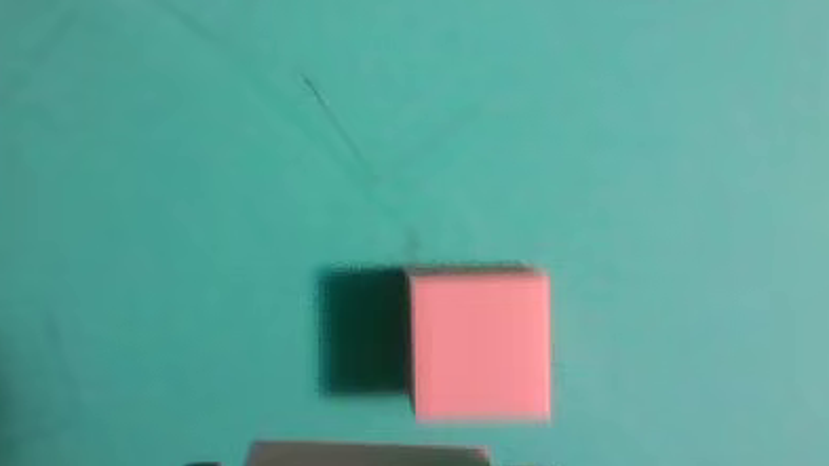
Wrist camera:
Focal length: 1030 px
Q: What's the actual width across the pink cube at column 479, row 319, in centimeters? Just the number.
A: 3.1
Q: So how far away from us is the pink cube at column 479, row 319 in this picture, in centimeters? Just the number.
A: 23.3
